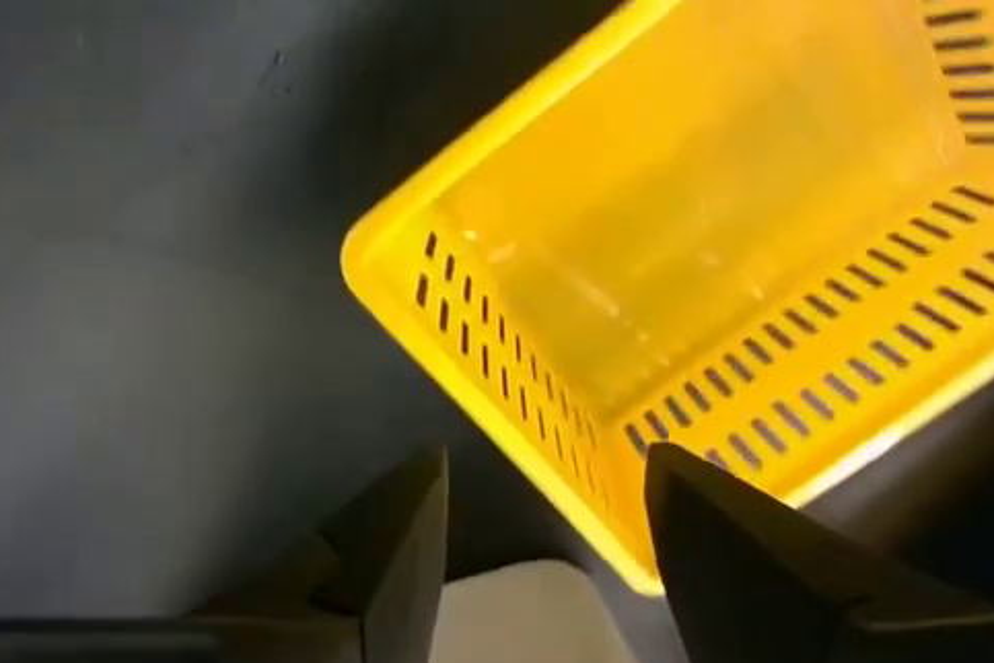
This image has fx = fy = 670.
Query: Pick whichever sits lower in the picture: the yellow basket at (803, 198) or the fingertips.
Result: the fingertips
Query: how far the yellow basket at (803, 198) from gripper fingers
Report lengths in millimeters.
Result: 125 mm
